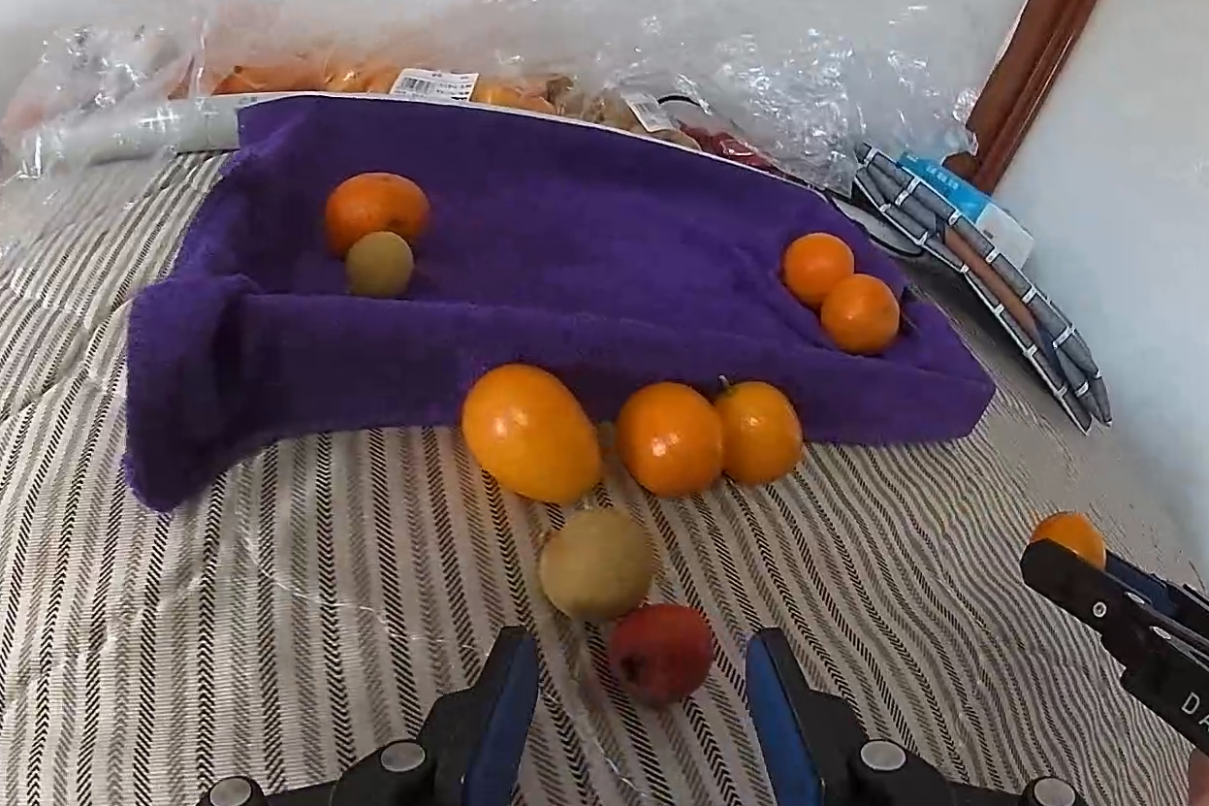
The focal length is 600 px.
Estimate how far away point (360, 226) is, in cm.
18.7
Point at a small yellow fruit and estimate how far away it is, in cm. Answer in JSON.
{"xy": [380, 262], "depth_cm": 18.0}
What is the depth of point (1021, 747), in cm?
16.7
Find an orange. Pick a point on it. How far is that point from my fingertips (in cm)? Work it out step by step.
Where the fingertips would meet: at (642, 644), depth ≈ 13.1 cm
Orange: at (525, 428), depth ≈ 15.1 cm
Forward = object depth − fingertip depth = 15.1 − 13.1 = 2.0 cm
Right of the fingertips ≈ -3.0 cm
Down from the fingertips ≈ -5.0 cm
Straight-line distance = √(forward² + right² + down²) = √(2.0² + (-3.0)² + (-5.0)²) = 6.2 cm
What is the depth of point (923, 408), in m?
0.241
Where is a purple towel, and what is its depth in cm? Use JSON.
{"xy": [612, 262], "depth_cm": 26.3}
